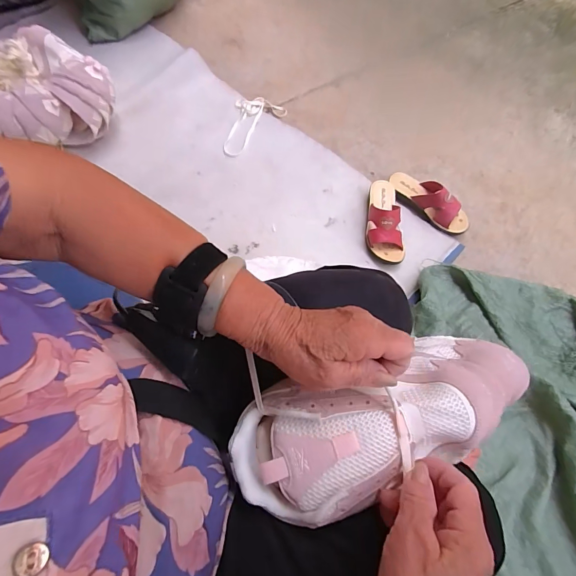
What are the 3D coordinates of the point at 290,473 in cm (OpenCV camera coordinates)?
(0.2, 14.5, 28.1)

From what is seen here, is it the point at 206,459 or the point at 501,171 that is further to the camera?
the point at 501,171

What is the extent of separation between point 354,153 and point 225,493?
0.916 meters

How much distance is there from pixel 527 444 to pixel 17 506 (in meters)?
0.842

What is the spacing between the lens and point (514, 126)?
1028 mm

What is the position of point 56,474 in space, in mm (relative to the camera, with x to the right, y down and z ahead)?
(-108, 87, 167)

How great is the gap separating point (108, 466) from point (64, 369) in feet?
0.192

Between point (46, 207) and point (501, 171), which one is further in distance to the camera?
point (501, 171)

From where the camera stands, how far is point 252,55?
1.149 m

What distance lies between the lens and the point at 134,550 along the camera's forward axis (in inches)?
8.02

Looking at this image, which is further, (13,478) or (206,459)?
(206,459)

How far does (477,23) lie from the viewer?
1.272 metres

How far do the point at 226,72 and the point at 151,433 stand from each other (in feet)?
3.864

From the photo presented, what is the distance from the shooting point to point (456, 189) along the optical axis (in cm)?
99.1

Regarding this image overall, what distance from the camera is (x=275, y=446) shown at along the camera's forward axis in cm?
29.2

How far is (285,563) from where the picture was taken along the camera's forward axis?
0.940 feet

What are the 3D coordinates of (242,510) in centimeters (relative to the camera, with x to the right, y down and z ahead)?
(-4.0, 19.5, 31.4)

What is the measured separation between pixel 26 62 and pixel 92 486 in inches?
43.61

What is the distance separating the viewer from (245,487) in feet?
0.960

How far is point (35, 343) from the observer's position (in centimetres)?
17.9

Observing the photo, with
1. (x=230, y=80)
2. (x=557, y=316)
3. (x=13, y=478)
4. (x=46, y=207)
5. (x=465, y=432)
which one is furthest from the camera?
(x=230, y=80)

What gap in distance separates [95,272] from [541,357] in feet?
2.887

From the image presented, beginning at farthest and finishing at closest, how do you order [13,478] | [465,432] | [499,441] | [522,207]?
1. [522,207]
2. [499,441]
3. [465,432]
4. [13,478]
